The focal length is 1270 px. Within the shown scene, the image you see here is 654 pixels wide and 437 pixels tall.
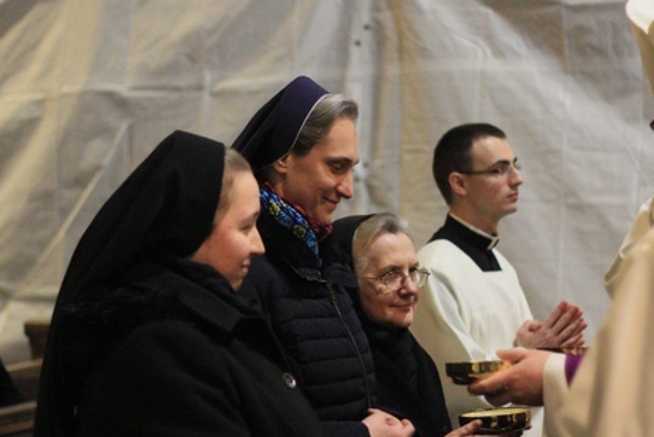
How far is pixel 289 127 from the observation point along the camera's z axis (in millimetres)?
3718

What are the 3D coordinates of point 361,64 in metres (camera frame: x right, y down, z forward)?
(0.17, -0.74, 6.07)

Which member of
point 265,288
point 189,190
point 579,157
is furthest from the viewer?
point 579,157

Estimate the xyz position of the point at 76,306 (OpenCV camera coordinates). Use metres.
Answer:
(-0.54, 0.19, 2.73)

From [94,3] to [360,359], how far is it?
10.5 ft

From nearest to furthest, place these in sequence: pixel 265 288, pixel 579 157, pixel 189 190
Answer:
1. pixel 189 190
2. pixel 265 288
3. pixel 579 157

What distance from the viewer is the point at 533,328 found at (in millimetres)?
4602

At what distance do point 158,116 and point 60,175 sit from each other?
0.56 metres

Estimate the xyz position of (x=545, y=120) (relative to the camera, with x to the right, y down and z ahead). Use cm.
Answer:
(103, -46, 599)

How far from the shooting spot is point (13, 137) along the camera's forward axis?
6164 mm

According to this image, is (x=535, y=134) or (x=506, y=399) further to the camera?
(x=535, y=134)

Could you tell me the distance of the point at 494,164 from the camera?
18.1 feet

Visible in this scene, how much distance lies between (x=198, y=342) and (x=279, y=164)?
1169 mm

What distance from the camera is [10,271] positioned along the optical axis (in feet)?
20.3

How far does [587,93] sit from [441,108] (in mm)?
692

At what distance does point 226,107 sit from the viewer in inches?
239

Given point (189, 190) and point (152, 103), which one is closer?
point (189, 190)

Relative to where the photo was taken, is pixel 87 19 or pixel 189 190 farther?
pixel 87 19

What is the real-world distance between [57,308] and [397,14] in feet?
11.8

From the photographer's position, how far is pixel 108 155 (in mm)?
6101

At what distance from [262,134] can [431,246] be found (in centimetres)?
187

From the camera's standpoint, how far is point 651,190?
19.4 ft

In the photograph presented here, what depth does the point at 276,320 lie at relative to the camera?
3367mm
